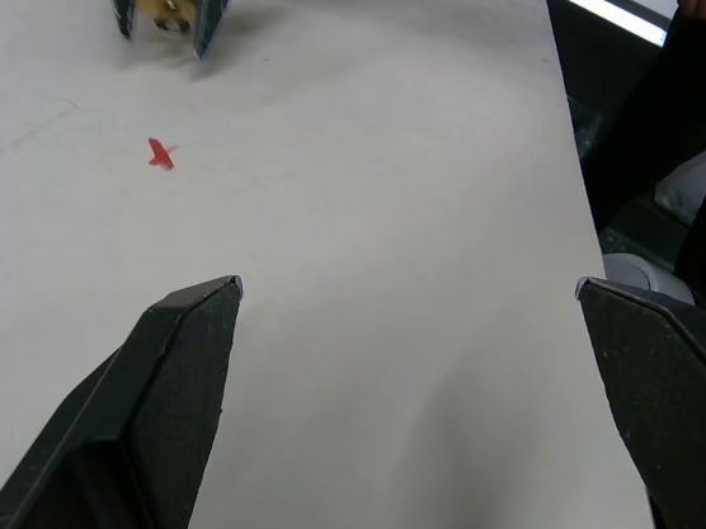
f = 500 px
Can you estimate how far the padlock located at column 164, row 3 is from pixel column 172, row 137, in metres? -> 0.066 m or so.
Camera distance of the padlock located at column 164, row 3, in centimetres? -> It's roughly 18.9 cm from the lens.
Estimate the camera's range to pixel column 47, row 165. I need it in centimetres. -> Its depth is about 14.2 cm.
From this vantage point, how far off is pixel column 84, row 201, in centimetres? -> That's 13.8 cm.
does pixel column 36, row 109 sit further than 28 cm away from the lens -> no
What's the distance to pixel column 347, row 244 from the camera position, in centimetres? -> That's 15.1 cm.
